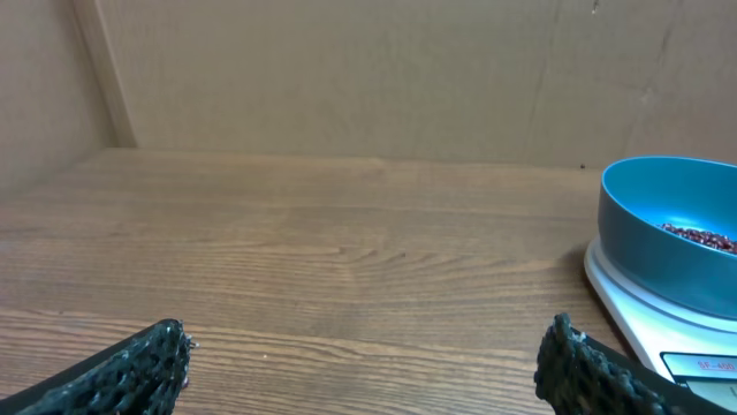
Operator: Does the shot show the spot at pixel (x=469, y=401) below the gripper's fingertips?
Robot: yes
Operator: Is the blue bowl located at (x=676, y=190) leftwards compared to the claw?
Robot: no
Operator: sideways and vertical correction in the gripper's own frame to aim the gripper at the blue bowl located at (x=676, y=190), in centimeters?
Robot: right: 29.7, down: 7.0
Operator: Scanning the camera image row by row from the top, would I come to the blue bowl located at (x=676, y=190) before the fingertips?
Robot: yes
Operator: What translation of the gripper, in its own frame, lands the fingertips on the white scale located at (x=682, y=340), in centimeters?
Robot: right: 22.8, down: 13.3, forward: 13.0
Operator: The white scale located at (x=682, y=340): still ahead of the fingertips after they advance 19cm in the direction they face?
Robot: no
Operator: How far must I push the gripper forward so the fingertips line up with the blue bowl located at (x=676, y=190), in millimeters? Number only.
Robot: 259
